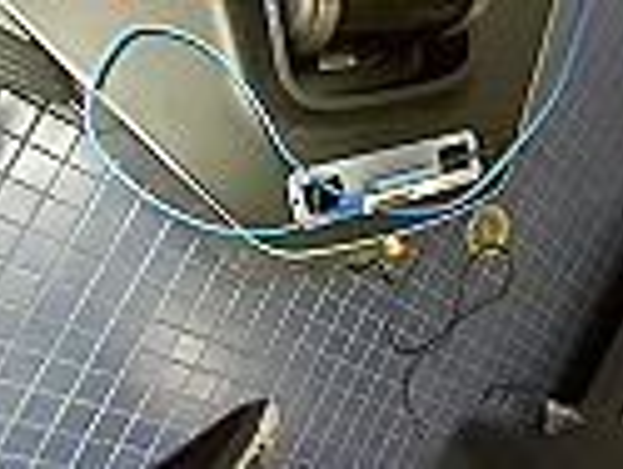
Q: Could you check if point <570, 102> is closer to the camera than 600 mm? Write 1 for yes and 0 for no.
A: 0
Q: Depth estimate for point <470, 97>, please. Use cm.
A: I'd estimate 47.4 cm.
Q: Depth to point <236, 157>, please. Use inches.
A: About 15.2 in from the camera.
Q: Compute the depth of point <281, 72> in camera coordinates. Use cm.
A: Looks like 36.6 cm.
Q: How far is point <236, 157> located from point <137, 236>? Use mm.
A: About 355 mm.
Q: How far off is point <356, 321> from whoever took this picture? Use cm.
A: Roughly 85.5 cm from the viewpoint.
